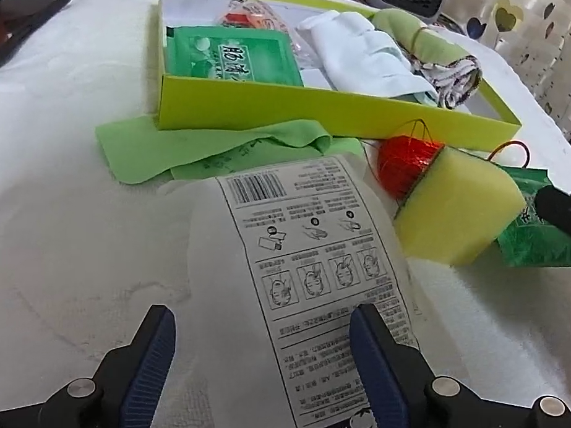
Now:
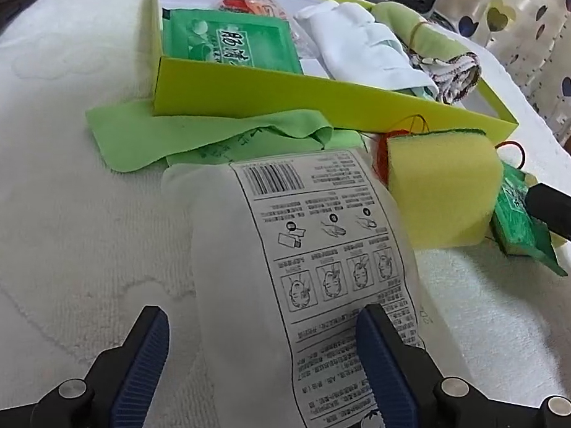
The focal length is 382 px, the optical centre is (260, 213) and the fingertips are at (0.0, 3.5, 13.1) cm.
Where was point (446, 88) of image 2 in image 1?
[448, 92]
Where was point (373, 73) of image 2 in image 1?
[373, 81]
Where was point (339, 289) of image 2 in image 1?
[321, 287]
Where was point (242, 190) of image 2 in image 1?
[225, 199]
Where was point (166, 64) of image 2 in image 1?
[168, 82]
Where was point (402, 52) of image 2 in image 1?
[402, 58]
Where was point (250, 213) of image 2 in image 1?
[233, 220]
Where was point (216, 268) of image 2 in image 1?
[209, 272]
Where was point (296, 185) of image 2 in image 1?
[278, 192]
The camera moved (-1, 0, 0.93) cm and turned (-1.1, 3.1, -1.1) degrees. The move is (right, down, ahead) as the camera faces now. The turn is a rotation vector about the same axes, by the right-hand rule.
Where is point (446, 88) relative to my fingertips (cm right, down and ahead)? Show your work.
In image 1: (448, 92)
Lens distortion: significant, but it mostly cancels in the depth
Without the rotation = (448, 92) rotated by (1.1, -3.1, 1.1) degrees = (426, 90)
Parallax in x = 426 − 446 = -20 px
Pixels from centre = 426 − 260 = 166 px
Depth = (focal length × move right − pixels from centre × move ahead) / parallax = (382 × (-1) − 166 × 0.93) / (-20) = (-382 − 154.38) / (-20) = -536.38 / (-20) = 26.8 cm
Right of the camera ≈ 15.0 cm
Down from the camera ≈ -10.1 cm
From the fingertips = (right, down, depth) − fingertips = (15.0, -10.1, 26.8) − (0.0, 3.5, 13.1) = (15.0, -13.6, 13.7) cm
Between the fingers? no
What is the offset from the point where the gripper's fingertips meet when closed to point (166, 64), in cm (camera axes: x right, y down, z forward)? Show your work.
In image 1: (168, 82)
Lens distortion: significant, but it mostly cancels in the depth
Without the rotation = (168, 82) rotated by (1.1, -3.1, 1.1) degrees = (148, 70)
Parallax in x = 148 − 166 = -18 px
Pixels from centre = 148 − 260 = -112 px
Depth = (focal length × move right − pixels from centre × move ahead) / parallax = (382 × (-1) − (-112) × 0.93) / (-18) = (-382 − (-104.16)) / (-18) = -277.84 / (-18) = 15.4 cm
Right of the camera ≈ -4.1 cm
Down from the camera ≈ -6.5 cm
From the fingertips = (right, down, depth) − fingertips = (-4.1, -6.5, 15.4) − (0.0, 3.5, 13.1) = (-4.1, -10.0, 2.3) cm
Between the fingers? no
